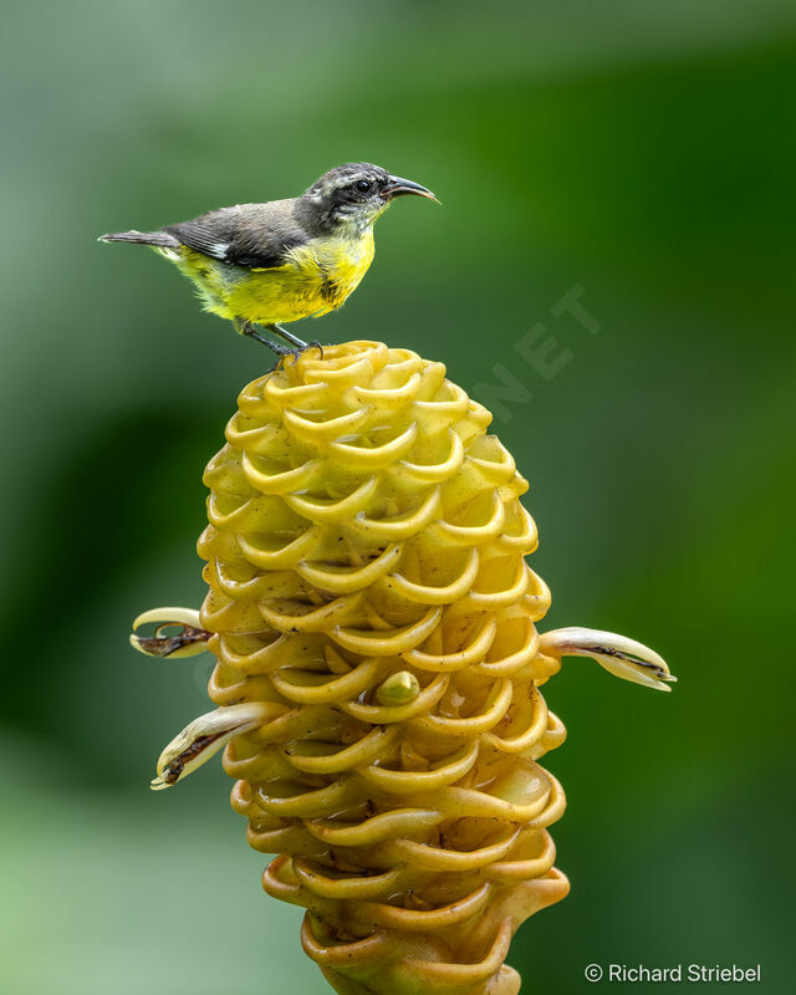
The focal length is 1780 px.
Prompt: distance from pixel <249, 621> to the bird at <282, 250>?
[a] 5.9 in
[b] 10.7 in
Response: a

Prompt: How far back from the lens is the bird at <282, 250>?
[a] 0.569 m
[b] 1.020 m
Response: a

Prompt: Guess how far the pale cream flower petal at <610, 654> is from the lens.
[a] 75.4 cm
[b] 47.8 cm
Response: b

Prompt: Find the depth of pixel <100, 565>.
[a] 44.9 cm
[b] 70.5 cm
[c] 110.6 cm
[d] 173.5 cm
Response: b

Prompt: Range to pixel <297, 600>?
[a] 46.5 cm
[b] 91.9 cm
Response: a

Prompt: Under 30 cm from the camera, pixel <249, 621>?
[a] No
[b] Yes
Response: a

